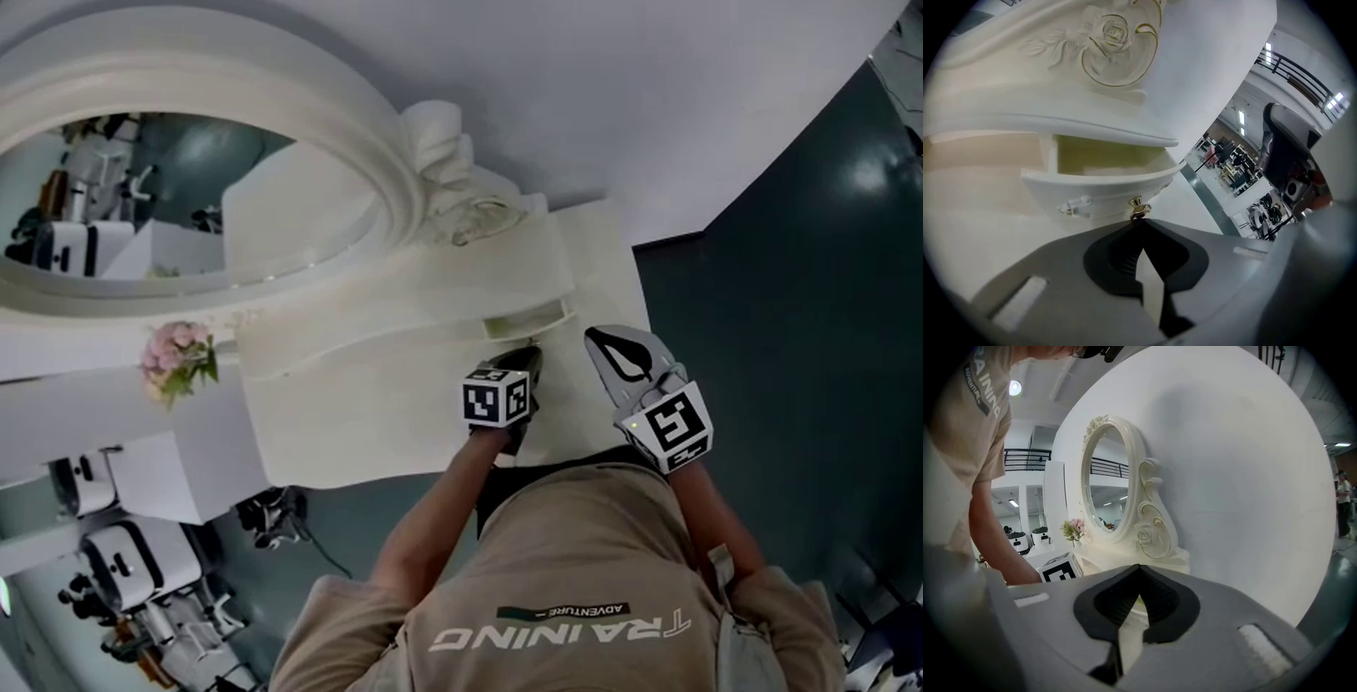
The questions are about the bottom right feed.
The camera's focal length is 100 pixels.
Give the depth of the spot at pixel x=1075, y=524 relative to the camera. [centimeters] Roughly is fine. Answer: roughly 70 centimeters
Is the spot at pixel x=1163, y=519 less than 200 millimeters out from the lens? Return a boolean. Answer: false
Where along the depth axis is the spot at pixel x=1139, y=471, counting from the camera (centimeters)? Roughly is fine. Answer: roughly 30 centimeters
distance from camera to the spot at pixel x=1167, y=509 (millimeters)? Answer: roughly 318 millimeters
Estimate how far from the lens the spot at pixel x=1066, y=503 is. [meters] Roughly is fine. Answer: roughly 1.12 meters
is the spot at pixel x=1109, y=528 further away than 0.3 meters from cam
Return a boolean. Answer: true
